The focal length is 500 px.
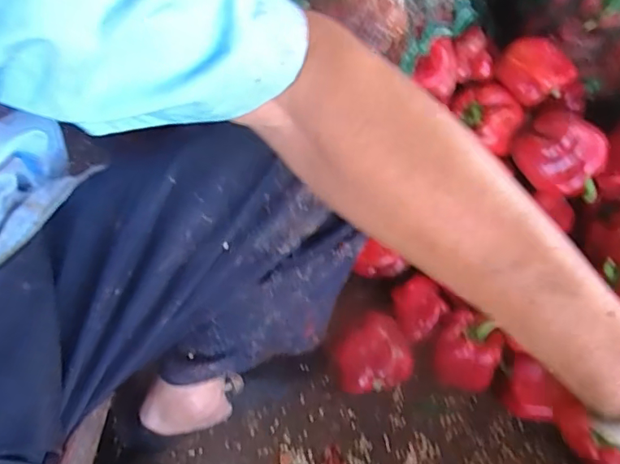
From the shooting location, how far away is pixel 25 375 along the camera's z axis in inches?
14.23

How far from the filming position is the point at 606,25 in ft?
2.325

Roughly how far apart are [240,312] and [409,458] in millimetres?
352

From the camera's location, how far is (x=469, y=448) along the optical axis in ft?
2.164

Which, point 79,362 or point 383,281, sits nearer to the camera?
point 79,362

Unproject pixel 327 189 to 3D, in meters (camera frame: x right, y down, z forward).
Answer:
(0.010, -0.025, 0.287)

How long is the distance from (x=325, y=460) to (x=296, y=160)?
49.2 centimetres

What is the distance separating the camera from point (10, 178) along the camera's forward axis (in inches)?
17.39

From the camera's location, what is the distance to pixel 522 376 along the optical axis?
2.101ft

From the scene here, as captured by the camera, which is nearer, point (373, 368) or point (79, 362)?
point (79, 362)

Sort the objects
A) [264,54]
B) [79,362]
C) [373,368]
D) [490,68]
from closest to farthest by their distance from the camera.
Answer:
1. [264,54]
2. [79,362]
3. [373,368]
4. [490,68]

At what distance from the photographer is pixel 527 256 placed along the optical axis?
222 millimetres

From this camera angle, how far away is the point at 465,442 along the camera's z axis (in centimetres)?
66.2

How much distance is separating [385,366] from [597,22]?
566mm

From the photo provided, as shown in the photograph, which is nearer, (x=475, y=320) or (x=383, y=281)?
(x=475, y=320)

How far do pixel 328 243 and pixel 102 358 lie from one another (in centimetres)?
19.6

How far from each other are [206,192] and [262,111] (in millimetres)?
150

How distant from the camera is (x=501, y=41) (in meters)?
0.894

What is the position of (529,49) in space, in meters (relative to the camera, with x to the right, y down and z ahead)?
(0.294, -0.244, 0.655)

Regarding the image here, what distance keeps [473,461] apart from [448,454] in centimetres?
3.3

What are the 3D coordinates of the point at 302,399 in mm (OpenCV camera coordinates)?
(-10, 227, 675)

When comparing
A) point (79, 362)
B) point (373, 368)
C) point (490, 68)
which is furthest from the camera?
point (490, 68)

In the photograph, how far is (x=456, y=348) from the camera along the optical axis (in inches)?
24.53
